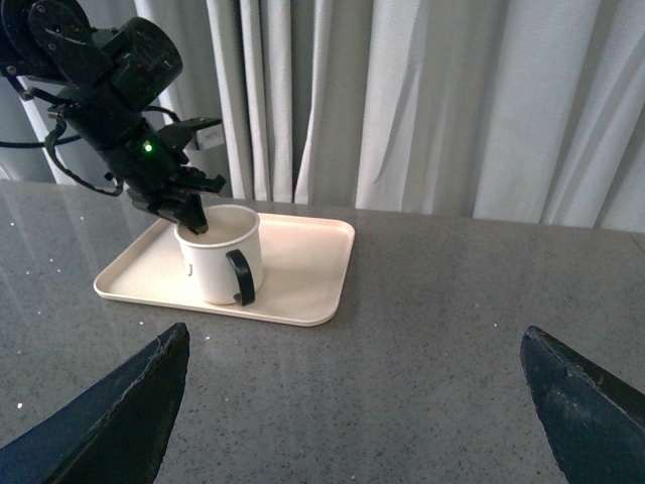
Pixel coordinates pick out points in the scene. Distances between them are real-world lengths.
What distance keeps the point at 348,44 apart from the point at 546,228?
41.1 cm

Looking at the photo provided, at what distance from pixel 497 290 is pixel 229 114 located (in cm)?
46.8

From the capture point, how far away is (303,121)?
2.055ft

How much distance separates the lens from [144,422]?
0.08 metres

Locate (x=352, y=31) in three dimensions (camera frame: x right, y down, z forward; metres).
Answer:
(0.041, -0.296, 0.550)

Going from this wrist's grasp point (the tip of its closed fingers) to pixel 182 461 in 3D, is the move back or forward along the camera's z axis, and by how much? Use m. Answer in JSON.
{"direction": "forward", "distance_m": 0.218}

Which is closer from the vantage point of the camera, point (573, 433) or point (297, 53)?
point (573, 433)

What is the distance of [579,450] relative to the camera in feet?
0.26

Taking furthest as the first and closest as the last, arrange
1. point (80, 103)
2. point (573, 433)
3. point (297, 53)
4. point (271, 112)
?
1. point (271, 112)
2. point (297, 53)
3. point (80, 103)
4. point (573, 433)

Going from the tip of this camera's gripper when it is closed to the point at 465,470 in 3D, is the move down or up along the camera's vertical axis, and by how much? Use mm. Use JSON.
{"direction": "down", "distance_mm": 152}

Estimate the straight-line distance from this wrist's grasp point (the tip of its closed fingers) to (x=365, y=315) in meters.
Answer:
0.37

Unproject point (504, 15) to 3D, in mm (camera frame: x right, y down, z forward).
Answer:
(229, -291, 501)

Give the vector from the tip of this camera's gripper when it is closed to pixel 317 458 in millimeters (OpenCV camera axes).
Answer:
(-12, 147, 219)

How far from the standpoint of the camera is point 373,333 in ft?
1.44

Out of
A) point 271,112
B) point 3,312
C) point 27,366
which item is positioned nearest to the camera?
point 27,366

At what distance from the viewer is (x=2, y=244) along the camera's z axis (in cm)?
59.8

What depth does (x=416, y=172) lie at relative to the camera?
0.62 metres

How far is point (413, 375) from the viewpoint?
388 millimetres

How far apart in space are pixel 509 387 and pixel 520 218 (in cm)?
34.1

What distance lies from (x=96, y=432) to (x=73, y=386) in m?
0.39

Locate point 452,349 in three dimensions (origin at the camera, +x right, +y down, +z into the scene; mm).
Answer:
(135, 107, 417)

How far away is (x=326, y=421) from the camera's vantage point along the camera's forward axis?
1.139 feet

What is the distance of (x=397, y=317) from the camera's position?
1.507ft

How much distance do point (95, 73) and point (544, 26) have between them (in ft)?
1.60

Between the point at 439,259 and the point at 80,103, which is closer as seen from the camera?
the point at 80,103

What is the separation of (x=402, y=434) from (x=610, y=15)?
1.693 feet
